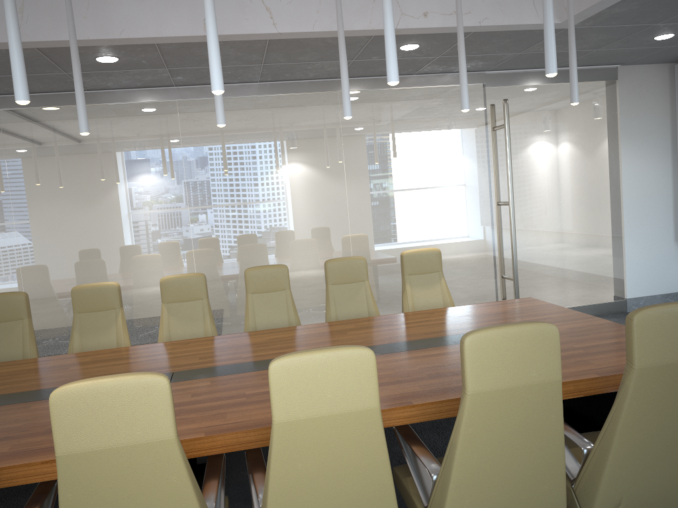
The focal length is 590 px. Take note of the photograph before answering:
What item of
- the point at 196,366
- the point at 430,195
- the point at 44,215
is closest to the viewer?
the point at 196,366

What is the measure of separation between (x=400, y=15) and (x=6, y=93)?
4.56 m

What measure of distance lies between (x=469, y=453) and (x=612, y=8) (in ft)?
15.1

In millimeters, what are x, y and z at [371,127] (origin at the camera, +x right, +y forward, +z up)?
(415, 7589, 1630)

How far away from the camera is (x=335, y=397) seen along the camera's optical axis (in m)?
2.34

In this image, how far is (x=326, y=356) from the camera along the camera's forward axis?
7.61 ft

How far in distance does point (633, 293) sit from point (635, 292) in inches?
1.3

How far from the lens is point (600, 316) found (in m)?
8.39

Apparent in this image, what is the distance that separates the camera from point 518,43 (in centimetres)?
640

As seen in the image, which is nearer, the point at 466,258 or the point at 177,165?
the point at 177,165

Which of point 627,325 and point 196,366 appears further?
point 196,366

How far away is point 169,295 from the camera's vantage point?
18.2 feet

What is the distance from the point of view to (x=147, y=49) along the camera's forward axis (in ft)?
17.7

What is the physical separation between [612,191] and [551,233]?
1094 millimetres

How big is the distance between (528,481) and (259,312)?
11.3 ft

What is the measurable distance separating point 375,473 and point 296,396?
52 centimetres

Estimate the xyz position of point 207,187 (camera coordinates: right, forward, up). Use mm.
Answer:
(-1627, 7271, 824)

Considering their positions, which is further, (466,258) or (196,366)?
(466,258)

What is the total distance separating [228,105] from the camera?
23.8 ft

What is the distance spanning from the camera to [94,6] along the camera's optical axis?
4887 mm

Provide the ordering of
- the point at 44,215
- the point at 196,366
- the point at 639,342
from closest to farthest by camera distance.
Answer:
the point at 639,342 → the point at 196,366 → the point at 44,215

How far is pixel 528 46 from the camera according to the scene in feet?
21.6

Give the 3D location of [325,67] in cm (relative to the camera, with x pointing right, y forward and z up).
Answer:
(-16, 673, 214)
